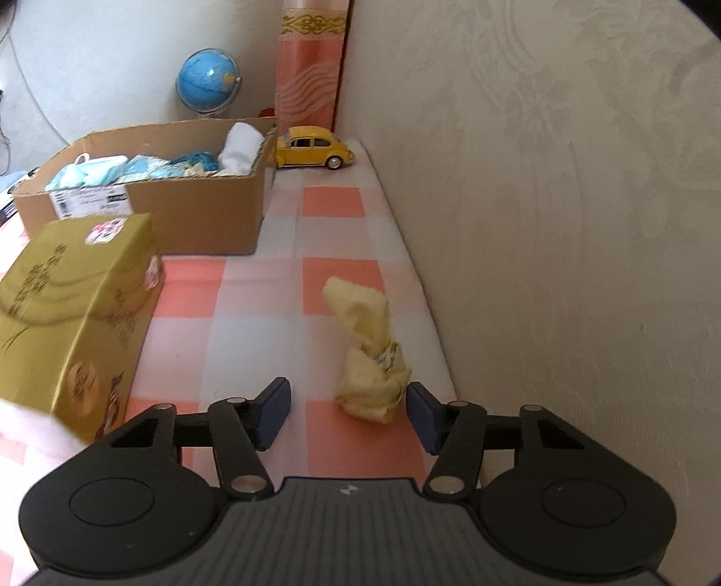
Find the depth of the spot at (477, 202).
0.167 meters.
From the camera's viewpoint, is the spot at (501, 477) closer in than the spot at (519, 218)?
Yes.
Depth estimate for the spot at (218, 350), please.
0.178 meters.
